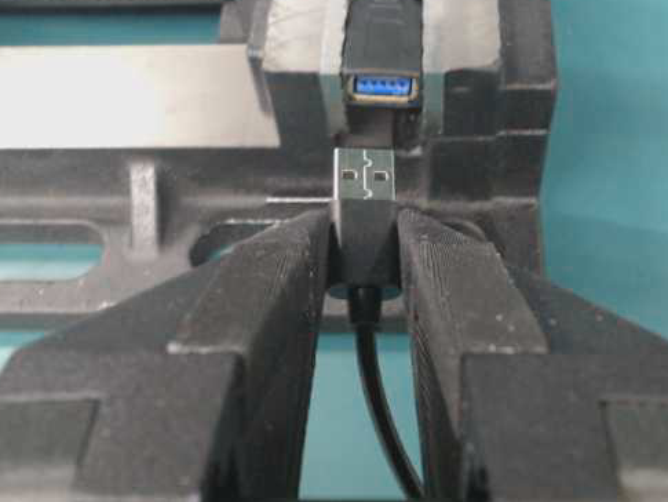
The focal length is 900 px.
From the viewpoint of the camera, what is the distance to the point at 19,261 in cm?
22.5

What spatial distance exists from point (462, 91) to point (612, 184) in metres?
0.063

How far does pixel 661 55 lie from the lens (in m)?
0.255

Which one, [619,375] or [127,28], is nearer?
[619,375]

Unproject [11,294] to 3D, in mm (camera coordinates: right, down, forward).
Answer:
(-74, 10, 208)

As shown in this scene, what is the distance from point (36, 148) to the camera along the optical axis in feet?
0.686

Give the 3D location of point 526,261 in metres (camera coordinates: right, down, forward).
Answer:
(0.045, 0.002, 0.205)

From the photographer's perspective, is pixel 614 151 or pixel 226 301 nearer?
pixel 226 301

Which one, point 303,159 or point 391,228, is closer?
point 391,228

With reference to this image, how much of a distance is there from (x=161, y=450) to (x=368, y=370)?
0.315 ft

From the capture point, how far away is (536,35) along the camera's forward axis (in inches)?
7.74

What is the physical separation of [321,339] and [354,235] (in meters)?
0.047

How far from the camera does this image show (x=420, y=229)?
145 mm

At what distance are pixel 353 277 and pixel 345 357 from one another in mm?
43

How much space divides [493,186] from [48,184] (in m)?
0.107

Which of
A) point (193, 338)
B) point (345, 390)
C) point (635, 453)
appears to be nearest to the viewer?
point (635, 453)

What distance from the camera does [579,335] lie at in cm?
9.3

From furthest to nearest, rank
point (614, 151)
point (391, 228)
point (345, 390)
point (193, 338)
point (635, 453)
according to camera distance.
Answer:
point (614, 151), point (345, 390), point (391, 228), point (193, 338), point (635, 453)

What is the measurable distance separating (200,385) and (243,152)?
12.9cm

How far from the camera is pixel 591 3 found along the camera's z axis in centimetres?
27.1

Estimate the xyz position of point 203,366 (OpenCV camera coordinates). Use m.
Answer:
(-0.012, 0.011, 0.086)

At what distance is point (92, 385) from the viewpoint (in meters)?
0.083

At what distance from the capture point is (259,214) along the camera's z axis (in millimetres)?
217
